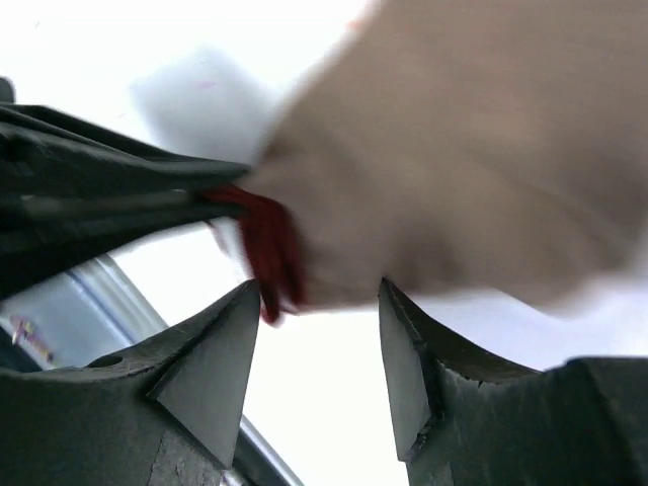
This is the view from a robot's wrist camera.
I need the approach-axis distance from the fingertips to the maroon cuff.
~2 cm

How far is the sock from the end of the gripper fingers?
~7 cm

Looking at the image, how far left or right of the fingertips is the maroon cuff?
2 cm left

